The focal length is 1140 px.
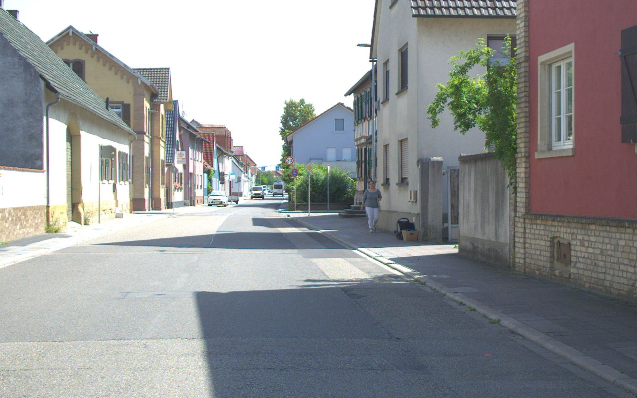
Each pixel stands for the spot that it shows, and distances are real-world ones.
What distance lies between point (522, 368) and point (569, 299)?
16.8ft

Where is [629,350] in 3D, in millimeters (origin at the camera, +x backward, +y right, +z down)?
(-10230, 2818, 1390)

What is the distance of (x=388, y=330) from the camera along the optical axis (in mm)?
11992

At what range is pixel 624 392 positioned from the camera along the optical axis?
854cm

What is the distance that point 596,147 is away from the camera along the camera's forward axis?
50.9ft

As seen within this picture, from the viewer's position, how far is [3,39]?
116 feet

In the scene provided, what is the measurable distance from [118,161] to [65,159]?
15008 mm

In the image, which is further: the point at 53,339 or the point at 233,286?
the point at 233,286

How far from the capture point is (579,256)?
1614 cm

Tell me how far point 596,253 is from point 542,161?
9.99ft

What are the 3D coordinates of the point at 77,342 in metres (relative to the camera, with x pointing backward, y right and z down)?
(-10.94, -2.30, 1.42)

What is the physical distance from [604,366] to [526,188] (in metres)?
9.28

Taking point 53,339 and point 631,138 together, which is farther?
point 631,138

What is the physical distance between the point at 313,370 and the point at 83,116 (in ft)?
110

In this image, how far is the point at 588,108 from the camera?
1586 centimetres

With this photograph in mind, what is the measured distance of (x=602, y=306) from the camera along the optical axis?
13.6 metres

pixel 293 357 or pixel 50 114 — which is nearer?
pixel 293 357

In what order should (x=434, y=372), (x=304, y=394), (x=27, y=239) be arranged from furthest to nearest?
(x=27, y=239) → (x=434, y=372) → (x=304, y=394)

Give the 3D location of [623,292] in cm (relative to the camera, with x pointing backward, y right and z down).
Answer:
(-1426, 386, 121)

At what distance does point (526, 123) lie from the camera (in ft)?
61.2

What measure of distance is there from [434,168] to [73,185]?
50.0ft

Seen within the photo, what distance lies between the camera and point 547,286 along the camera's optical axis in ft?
53.2

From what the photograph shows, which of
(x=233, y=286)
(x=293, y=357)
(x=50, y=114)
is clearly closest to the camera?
(x=293, y=357)
